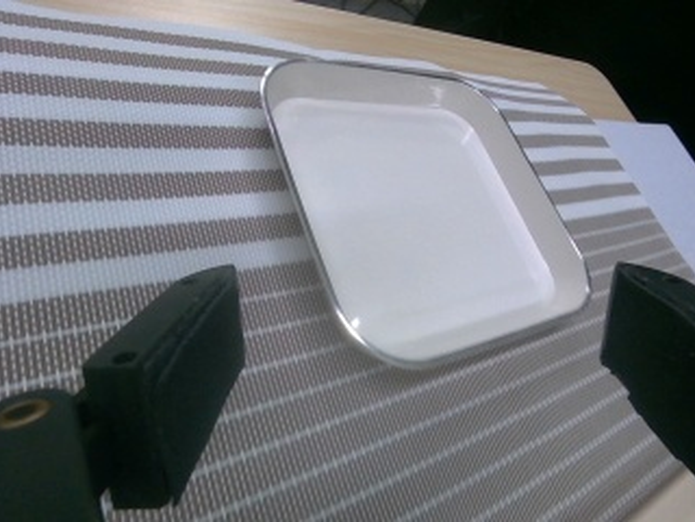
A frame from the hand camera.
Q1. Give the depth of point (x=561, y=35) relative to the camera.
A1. 1203 millimeters

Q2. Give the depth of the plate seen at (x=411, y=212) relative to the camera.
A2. 229 millimeters

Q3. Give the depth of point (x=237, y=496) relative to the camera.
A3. 142 millimeters

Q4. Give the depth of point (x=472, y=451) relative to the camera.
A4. 181 millimeters

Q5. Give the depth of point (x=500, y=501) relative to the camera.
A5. 176 millimeters

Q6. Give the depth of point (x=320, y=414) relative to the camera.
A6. 164 millimeters

